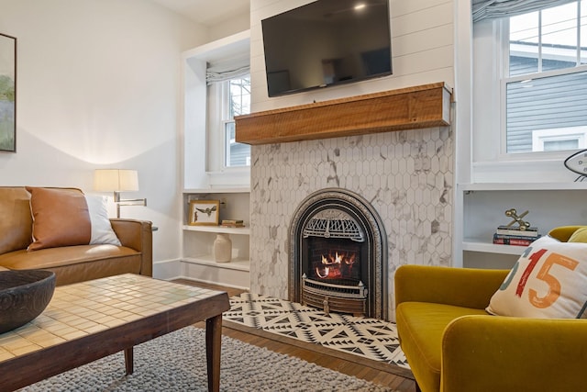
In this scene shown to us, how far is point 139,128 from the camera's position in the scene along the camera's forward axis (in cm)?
372

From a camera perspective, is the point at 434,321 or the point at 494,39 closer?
the point at 434,321

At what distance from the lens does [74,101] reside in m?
3.20

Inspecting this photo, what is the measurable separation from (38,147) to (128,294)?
2.12m

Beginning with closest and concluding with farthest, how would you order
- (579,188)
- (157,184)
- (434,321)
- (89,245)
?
(434,321) → (579,188) → (89,245) → (157,184)

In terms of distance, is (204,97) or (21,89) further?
(204,97)

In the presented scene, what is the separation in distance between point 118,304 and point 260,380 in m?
0.74

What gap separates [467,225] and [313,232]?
111cm

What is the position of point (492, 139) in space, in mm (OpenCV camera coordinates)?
(1401, -401, 2652)

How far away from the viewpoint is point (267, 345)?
85.0 inches

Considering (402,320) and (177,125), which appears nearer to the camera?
(402,320)

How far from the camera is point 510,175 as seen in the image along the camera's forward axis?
101 inches

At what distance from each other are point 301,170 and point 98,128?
6.20ft

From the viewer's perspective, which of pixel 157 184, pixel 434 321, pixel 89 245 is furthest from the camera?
pixel 157 184

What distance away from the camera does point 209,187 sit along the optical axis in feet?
14.2

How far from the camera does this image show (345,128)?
2.54 metres

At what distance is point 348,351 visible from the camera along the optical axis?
207 centimetres

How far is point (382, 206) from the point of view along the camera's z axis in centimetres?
263

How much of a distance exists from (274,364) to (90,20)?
3.25 meters

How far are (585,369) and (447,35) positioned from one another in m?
2.10

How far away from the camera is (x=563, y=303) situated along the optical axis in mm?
1053

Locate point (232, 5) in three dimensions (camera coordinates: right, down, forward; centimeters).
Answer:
(-63, -197, 388)

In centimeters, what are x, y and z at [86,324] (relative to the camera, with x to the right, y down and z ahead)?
(-64, 40, 117)
